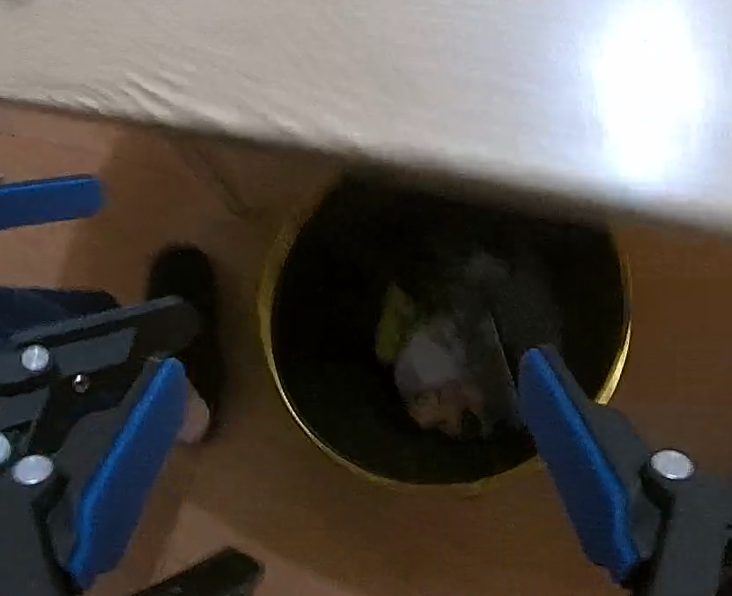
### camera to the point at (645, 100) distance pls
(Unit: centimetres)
about 13.7 centimetres

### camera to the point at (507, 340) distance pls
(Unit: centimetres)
about 49.3 centimetres

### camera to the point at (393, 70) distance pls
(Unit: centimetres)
about 16.8 centimetres

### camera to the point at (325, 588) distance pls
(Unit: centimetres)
about 56.7 centimetres

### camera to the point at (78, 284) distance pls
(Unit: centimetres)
about 81.2 centimetres

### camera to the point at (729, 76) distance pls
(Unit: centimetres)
about 12.8 centimetres

